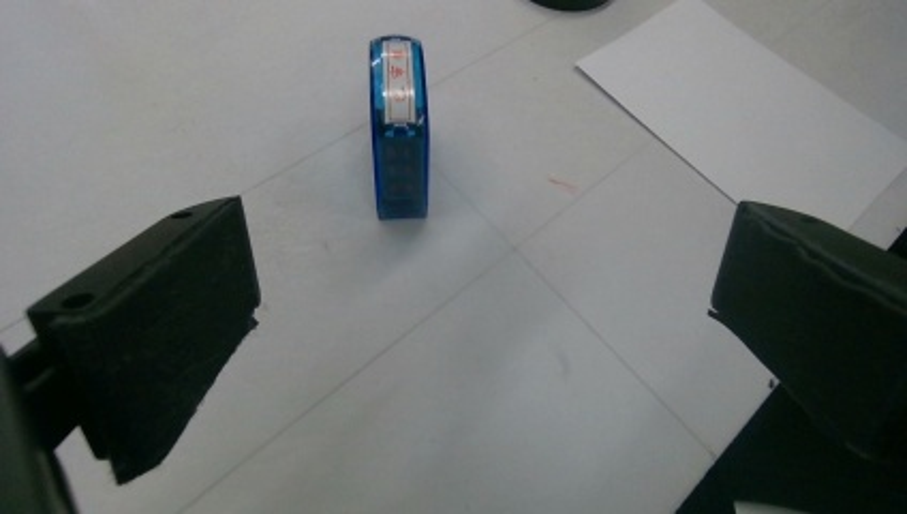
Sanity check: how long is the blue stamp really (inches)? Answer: roughly 2.7 inches
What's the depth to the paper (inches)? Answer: roughly 9.5 inches
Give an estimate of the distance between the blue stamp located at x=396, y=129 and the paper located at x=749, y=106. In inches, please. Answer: roughly 7.8 inches
